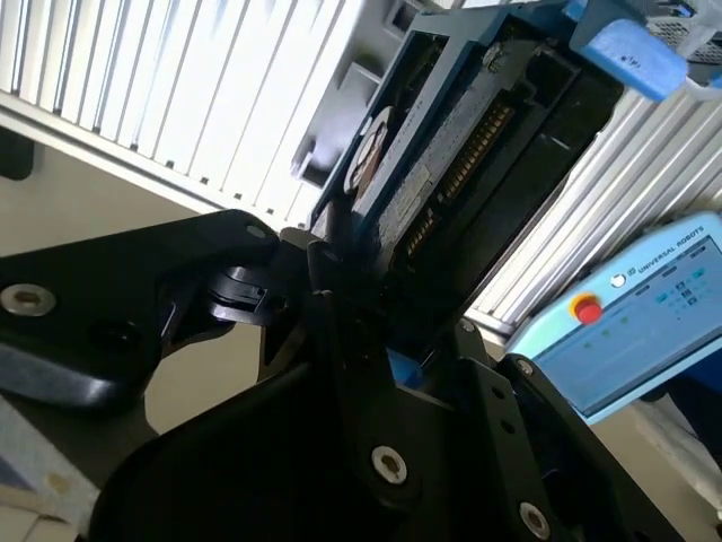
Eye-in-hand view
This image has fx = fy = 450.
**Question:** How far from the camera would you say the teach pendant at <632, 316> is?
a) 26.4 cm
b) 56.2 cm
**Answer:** b)

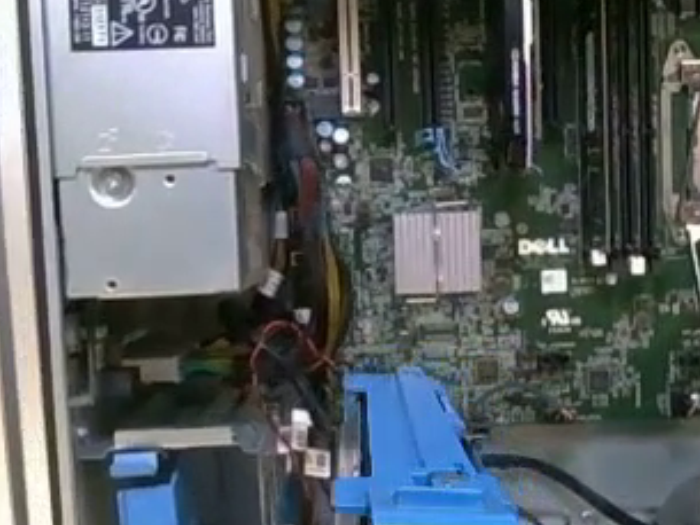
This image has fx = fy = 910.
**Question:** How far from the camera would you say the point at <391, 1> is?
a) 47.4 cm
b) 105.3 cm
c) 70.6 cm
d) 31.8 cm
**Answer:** a)

